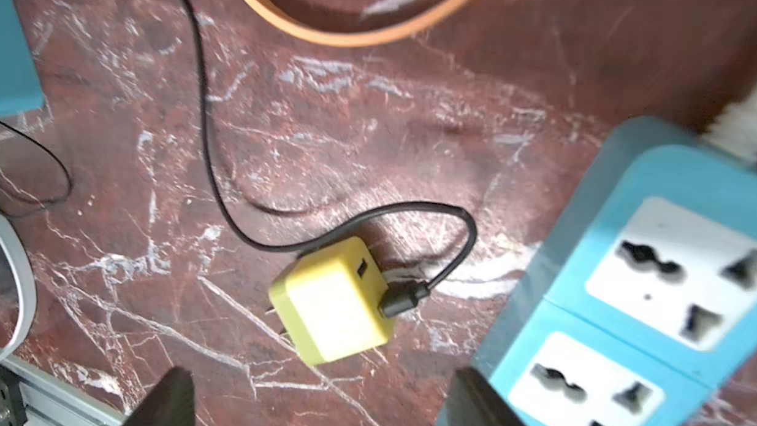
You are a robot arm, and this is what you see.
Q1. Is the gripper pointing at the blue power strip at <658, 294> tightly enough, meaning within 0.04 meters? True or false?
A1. false

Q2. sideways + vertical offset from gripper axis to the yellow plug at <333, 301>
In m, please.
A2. 0.004 to the right / 0.042 down

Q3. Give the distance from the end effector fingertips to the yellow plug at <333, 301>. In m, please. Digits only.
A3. 0.080

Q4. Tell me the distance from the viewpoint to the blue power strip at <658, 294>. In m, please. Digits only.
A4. 0.118

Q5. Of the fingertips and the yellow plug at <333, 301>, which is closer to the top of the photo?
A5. the yellow plug at <333, 301>

